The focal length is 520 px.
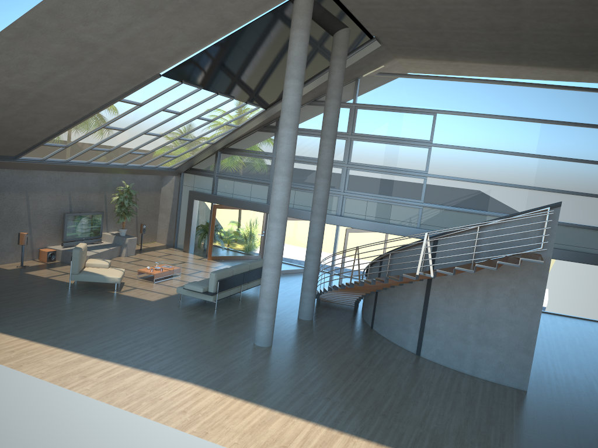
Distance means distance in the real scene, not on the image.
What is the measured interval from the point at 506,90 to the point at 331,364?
948 centimetres

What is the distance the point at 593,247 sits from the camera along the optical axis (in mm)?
14357

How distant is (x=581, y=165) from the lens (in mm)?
14245

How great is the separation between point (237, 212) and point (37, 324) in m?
9.23

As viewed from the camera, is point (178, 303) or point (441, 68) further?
point (441, 68)

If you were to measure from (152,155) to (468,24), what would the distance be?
9.95 meters

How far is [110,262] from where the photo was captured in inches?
542

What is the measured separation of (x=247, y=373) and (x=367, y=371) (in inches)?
91.4

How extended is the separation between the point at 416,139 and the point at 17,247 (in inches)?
466

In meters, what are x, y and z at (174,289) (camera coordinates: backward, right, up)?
(-13.92, -3.35, -1.75)

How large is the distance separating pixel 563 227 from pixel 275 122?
9253mm

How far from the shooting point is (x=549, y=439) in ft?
26.3

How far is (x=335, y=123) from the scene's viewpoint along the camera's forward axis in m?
12.1

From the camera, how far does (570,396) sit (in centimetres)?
985

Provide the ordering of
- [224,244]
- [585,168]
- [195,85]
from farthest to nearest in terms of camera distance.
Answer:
[224,244] > [585,168] > [195,85]

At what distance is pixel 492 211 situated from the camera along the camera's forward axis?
586 inches

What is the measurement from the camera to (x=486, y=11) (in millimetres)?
10153

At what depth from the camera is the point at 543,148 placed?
14429 millimetres

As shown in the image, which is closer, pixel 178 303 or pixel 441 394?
pixel 441 394

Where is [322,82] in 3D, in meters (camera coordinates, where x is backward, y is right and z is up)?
(-14.74, 0.67, 4.03)

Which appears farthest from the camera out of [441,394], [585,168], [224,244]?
[224,244]

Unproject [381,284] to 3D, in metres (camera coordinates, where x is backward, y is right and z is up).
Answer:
(-10.62, 1.68, -1.24)

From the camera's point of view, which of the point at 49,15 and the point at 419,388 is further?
the point at 419,388
